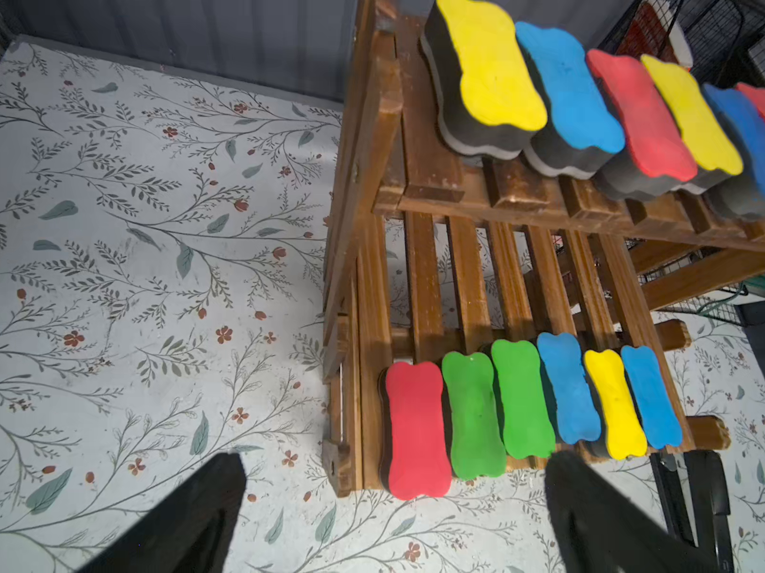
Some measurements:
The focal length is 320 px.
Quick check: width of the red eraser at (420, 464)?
About 3.2 centimeters.
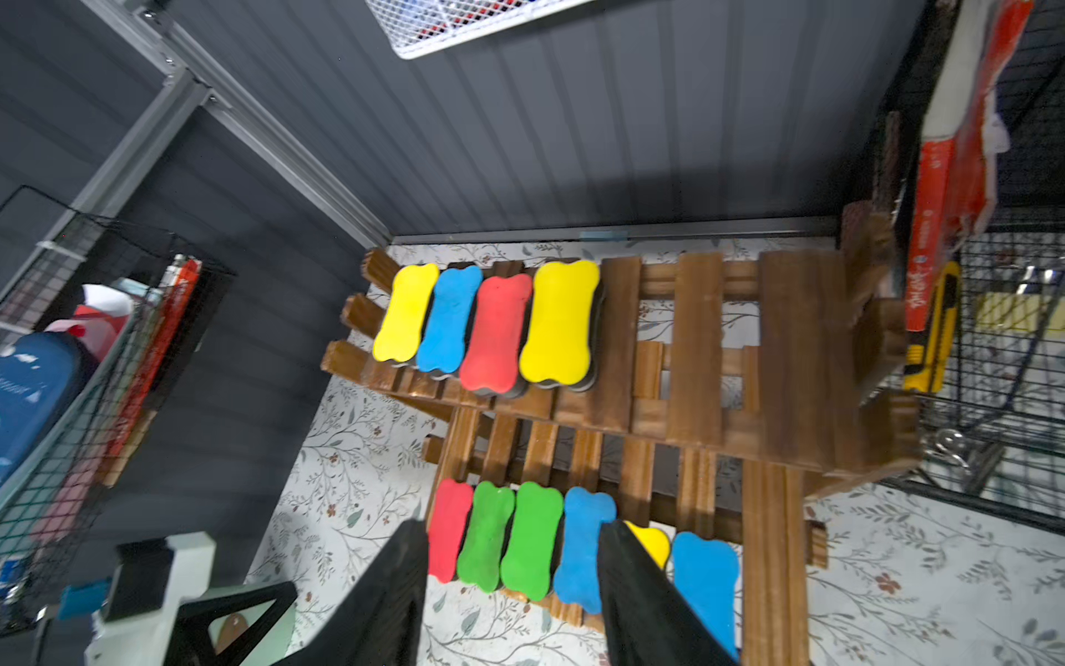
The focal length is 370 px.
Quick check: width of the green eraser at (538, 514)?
About 3.5 centimeters.
